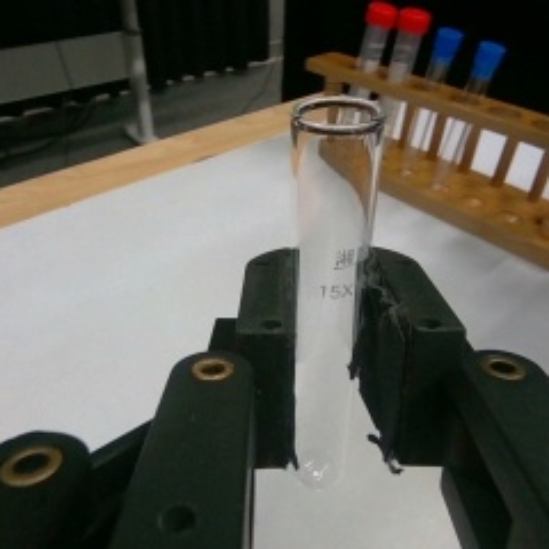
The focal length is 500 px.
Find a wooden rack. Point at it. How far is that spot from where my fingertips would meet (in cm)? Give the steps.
Where the fingertips would meet: pixel (327, 304), depth ≈ 11.2 cm
Wooden rack: pixel (536, 225), depth ≈ 35.5 cm
Ahead = object depth − fingertip depth = 35.5 − 11.2 = 24.3 cm
Right of the fingertips ≈ 17.4 cm
Down from the fingertips ≈ -4.2 cm
Total distance = √(ahead² + right² + down²) = √(24.3² + 17.4² + (-4.2)²) = 30.2 cm
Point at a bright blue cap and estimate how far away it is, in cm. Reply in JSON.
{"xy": [492, 51], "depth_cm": 32.1}
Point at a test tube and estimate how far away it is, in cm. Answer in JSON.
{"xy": [374, 46], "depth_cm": 37.3}
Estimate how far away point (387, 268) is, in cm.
8.2
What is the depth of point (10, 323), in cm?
28.0
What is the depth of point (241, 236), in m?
0.35
